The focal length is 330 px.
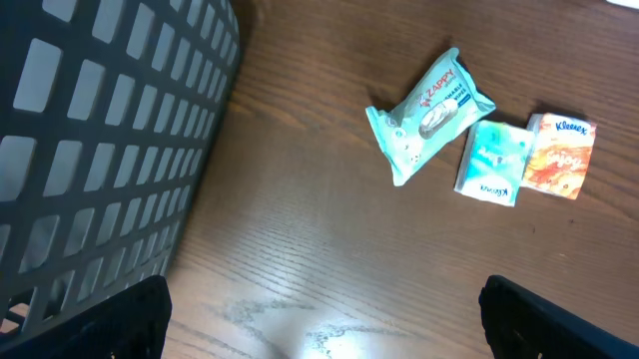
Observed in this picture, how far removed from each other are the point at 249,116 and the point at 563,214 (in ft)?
1.12

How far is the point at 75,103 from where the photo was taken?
0.445ft

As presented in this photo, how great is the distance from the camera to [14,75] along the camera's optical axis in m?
0.11

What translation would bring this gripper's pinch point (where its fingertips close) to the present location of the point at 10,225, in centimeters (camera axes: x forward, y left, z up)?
(2.9, 12.0, 1.6)

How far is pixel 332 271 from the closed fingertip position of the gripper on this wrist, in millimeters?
261

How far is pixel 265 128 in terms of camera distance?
1.141 ft

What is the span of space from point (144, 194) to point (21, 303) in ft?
0.29

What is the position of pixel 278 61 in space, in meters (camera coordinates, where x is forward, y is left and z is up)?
(0.344, 0.047, 0.127)

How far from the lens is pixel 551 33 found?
323 millimetres

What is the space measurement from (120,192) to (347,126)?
0.719ft

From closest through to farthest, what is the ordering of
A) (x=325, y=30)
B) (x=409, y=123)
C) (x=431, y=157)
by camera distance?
(x=409, y=123) < (x=431, y=157) < (x=325, y=30)

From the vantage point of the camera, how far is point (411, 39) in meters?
0.33

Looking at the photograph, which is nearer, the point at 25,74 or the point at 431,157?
the point at 25,74

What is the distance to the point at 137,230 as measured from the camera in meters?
0.23

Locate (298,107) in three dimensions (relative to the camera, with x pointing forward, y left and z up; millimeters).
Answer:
(344, 26, 78)

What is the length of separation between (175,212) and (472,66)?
12.90 inches

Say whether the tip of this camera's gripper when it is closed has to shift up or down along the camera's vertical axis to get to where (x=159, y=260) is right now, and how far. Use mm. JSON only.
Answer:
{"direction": "down", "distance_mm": 42}

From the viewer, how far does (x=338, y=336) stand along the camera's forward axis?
13.77 inches

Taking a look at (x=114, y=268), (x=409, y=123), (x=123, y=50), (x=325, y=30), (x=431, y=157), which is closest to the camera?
(x=123, y=50)

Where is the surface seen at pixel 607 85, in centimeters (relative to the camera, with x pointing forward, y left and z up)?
(32.0, -28.5, 9.5)

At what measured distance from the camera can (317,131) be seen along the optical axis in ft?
1.13

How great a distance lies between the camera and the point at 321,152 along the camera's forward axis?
0.34m

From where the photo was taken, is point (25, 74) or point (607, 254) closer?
point (25, 74)

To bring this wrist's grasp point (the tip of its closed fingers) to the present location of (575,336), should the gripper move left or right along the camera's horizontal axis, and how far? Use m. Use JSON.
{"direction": "right", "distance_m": 0.049}

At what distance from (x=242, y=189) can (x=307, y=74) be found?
142mm

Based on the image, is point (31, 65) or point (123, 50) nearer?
point (31, 65)
